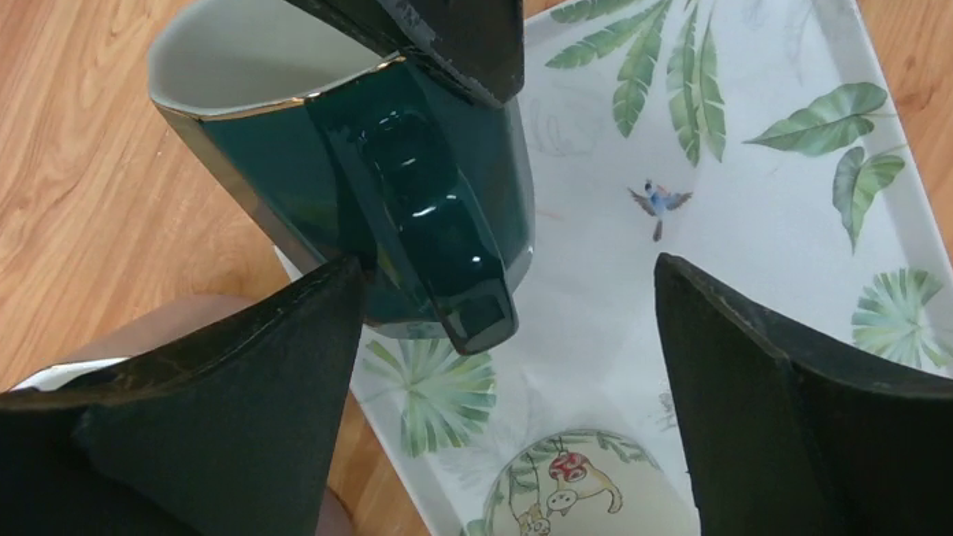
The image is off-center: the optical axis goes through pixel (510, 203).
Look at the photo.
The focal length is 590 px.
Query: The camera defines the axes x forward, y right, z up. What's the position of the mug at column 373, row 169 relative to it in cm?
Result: (11.6, -2.7, 0.7)
